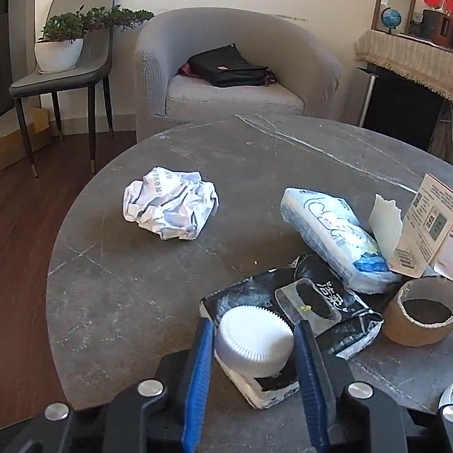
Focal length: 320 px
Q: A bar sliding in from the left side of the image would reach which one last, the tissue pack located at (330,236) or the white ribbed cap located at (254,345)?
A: the tissue pack
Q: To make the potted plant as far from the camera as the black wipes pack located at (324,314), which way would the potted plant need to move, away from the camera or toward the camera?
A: toward the camera
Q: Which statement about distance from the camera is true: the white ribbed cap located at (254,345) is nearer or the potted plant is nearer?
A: the white ribbed cap is nearer
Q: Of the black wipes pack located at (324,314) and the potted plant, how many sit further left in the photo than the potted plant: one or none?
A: none
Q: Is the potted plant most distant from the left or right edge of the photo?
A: right
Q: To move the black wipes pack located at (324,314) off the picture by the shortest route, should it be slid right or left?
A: right
